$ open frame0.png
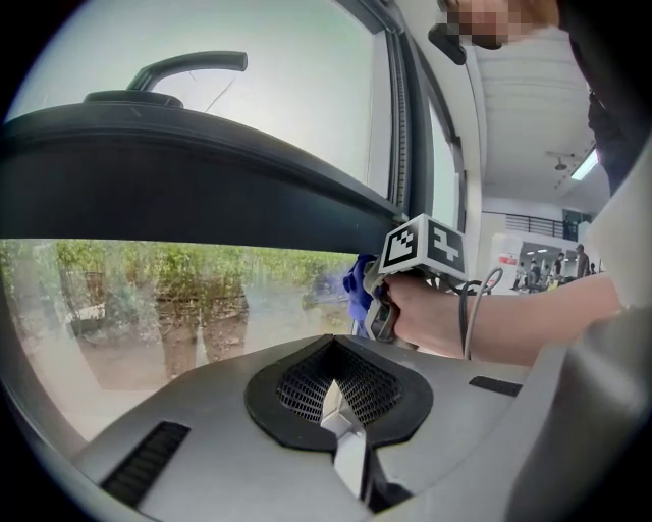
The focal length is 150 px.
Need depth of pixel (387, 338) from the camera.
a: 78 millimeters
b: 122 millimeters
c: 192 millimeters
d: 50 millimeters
c: 192 millimeters

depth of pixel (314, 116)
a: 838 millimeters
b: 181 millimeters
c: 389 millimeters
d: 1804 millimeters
b: 181 millimeters

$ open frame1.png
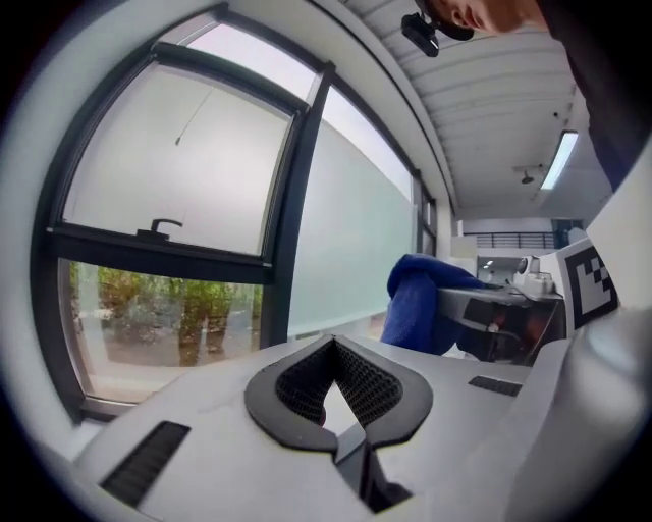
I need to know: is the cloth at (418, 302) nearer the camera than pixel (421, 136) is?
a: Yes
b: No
a: Yes

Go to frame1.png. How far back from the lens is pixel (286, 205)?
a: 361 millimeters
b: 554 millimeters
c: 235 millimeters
b: 554 millimeters

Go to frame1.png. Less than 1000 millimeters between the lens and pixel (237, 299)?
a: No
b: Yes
b: Yes

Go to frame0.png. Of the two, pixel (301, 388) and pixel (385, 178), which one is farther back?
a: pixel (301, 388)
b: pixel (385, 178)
b: pixel (385, 178)

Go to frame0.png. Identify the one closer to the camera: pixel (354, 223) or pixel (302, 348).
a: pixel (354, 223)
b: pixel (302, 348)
b: pixel (302, 348)

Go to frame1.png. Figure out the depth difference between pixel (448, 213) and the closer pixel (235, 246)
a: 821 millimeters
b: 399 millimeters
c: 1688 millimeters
c: 1688 millimeters

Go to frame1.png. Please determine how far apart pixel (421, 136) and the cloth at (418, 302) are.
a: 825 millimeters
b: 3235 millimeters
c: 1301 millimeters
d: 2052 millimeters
d: 2052 millimeters

